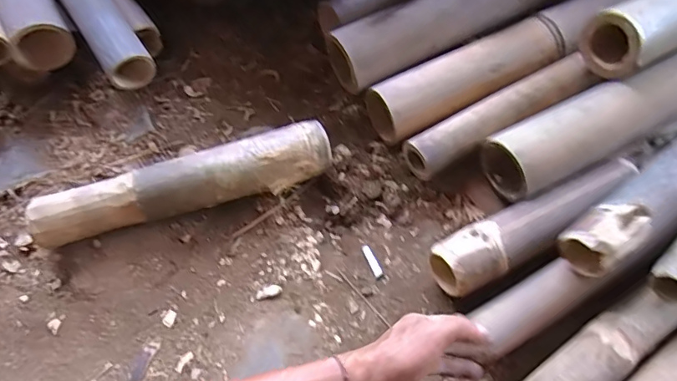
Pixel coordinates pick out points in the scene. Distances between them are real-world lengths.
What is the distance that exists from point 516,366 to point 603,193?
0.214 m

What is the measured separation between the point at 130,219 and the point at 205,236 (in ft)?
0.302

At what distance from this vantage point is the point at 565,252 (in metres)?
0.516

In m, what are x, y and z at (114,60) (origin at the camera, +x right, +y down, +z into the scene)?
(-0.290, -0.169, 0.614)

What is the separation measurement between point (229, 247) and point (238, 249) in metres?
0.012

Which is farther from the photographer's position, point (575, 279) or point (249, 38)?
point (249, 38)

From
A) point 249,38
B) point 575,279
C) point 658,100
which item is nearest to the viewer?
point 575,279

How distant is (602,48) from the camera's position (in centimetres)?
59.8

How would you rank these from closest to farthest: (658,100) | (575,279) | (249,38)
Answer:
(575,279) → (658,100) → (249,38)

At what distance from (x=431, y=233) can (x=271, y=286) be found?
0.683ft

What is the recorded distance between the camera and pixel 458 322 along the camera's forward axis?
0.397 m

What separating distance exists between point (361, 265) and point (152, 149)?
0.334 meters

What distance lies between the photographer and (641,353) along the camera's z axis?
478 millimetres

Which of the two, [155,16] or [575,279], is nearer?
[575,279]

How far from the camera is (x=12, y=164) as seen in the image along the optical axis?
645 mm

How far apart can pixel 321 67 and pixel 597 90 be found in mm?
381

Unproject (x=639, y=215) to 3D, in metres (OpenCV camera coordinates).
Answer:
(0.306, 0.026, 0.491)

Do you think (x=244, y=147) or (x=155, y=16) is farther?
(x=155, y=16)

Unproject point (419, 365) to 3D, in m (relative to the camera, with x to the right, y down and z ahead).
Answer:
(0.062, 0.136, 0.372)

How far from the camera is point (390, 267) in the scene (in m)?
0.586

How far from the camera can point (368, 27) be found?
25.23 inches

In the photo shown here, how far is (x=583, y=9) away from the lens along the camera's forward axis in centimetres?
65.8

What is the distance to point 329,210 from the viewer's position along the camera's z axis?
637 mm
